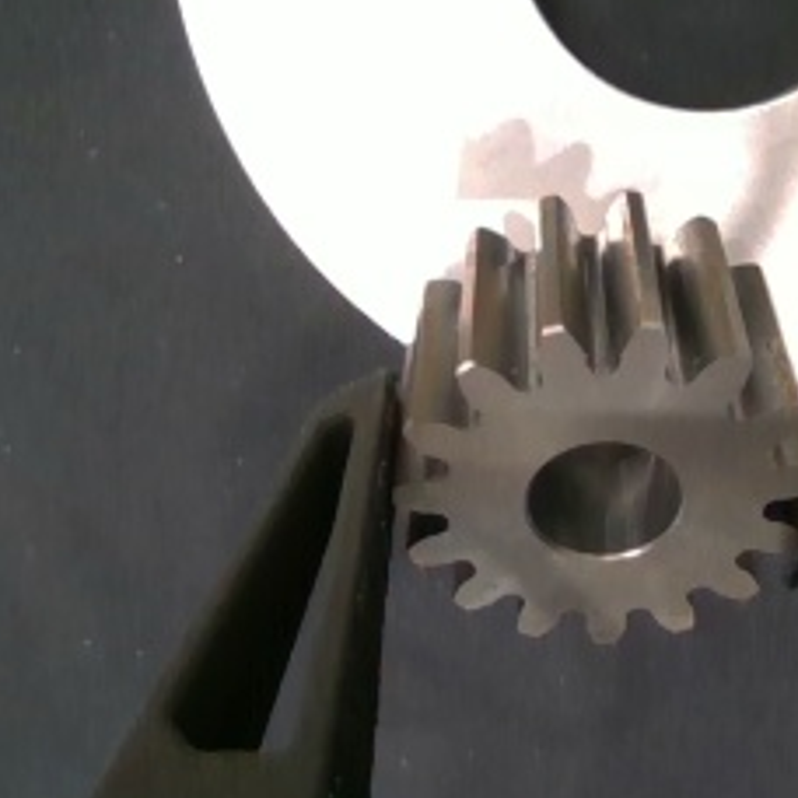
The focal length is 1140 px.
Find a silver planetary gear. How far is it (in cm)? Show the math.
Location: (617, 523)
Edge pixels: (539, 227), (644, 612)
Size in the image = sqrt((644 - 539)**2 + (612 - 227)**2) = 399 px
Physical size ~ 4.2 cm
Distance from the camera = focal length * physical size / size in the image = 1140 * 4.2 / 399 = 12.0 cm
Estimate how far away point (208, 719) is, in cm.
8.1
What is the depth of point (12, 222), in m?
0.162
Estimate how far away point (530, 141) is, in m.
0.150
